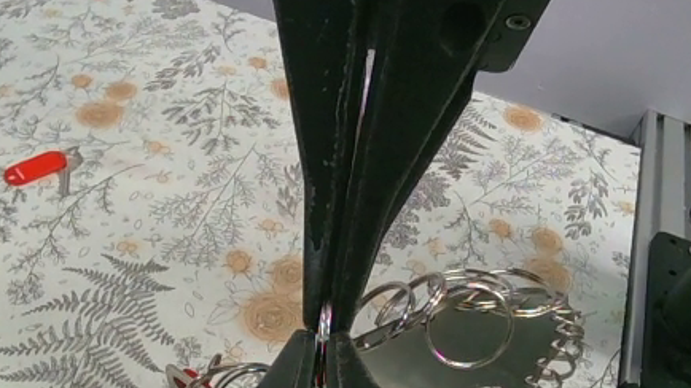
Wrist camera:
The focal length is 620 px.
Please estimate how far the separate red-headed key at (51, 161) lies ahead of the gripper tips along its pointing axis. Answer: 29.9 cm.
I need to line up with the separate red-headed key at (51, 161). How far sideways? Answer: Left by 22.1 cm.
